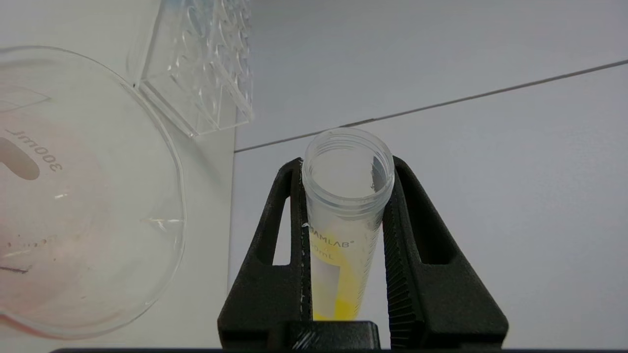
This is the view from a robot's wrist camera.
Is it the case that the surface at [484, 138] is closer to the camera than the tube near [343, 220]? no
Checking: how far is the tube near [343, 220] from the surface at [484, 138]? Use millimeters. 324 millimeters
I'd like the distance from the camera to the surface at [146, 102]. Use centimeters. 28.5 centimeters
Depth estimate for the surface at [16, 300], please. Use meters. 0.157 meters
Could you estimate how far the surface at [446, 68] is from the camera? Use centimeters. 42.3 centimeters
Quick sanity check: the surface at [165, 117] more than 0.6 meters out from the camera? no
